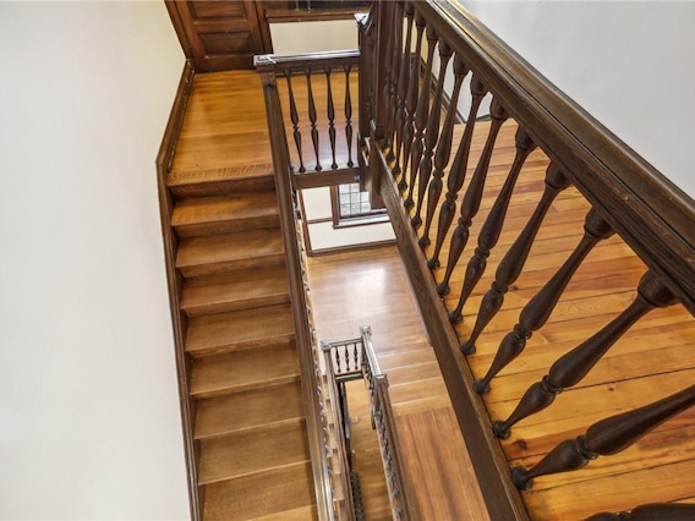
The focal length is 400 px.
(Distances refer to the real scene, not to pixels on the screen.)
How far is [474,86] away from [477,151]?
1.30 meters

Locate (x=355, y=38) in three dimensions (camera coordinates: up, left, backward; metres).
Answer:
(2.42, -0.09, -4.33)

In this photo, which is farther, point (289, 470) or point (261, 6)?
point (261, 6)

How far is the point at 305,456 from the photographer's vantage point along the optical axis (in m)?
2.37

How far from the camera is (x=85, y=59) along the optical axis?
184 centimetres

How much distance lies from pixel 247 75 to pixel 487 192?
330 centimetres

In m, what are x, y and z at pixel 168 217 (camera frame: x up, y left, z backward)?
(0.29, 1.18, -2.68)

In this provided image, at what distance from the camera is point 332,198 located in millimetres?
5594

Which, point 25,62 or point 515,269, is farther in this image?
point 25,62

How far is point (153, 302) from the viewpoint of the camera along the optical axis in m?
2.21

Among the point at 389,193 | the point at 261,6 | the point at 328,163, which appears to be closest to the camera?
the point at 389,193

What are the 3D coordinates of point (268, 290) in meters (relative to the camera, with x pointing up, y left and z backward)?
(-0.21, 0.54, -2.74)

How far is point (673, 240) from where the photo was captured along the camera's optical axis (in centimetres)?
46

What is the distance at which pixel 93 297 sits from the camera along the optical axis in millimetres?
1563

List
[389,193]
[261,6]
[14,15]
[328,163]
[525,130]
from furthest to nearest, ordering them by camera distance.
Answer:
[261,6] → [328,163] → [389,193] → [14,15] → [525,130]

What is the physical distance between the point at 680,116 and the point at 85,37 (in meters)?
2.55

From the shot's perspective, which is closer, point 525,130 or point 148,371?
point 525,130

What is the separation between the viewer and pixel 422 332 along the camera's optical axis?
4.98 m

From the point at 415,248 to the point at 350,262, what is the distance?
4.30 meters

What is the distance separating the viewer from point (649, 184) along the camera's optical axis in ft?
1.68

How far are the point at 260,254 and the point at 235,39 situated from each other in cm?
261

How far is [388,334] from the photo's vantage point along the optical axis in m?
4.98

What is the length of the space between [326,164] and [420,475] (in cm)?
240
